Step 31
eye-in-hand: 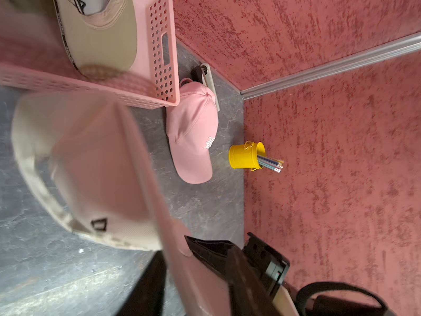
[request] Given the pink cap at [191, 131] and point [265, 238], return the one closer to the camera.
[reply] the pink cap at [191, 131]
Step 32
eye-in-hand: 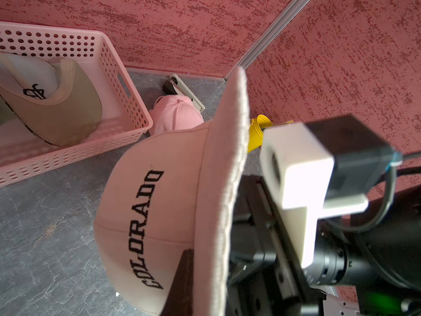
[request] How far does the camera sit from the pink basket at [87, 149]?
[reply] 0.323 m
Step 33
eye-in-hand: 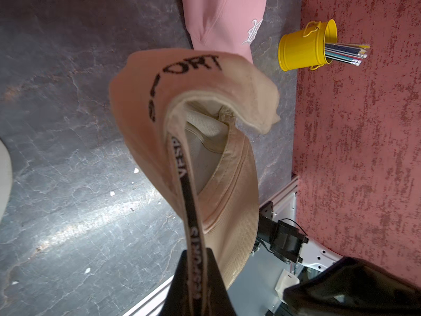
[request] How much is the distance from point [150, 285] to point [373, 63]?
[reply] 0.781 m
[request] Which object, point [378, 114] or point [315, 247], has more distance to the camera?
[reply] point [378, 114]
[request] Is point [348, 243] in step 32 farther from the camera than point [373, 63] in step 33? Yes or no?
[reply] no
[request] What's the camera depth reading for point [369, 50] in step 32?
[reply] 0.544 m
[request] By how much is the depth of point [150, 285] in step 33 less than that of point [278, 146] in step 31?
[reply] 0.451 m
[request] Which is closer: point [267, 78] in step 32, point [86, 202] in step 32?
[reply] point [86, 202] in step 32
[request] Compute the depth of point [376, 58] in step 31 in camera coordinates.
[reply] 0.635 m
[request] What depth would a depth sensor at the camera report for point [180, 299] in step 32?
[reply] 0.063 m
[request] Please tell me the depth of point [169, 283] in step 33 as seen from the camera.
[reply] 0.380 m
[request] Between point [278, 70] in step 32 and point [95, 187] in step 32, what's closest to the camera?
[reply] point [95, 187] in step 32
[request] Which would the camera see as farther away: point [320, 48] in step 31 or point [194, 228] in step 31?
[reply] point [320, 48] in step 31
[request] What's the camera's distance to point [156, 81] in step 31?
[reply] 0.421 m
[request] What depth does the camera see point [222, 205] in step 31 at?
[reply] 0.673 m
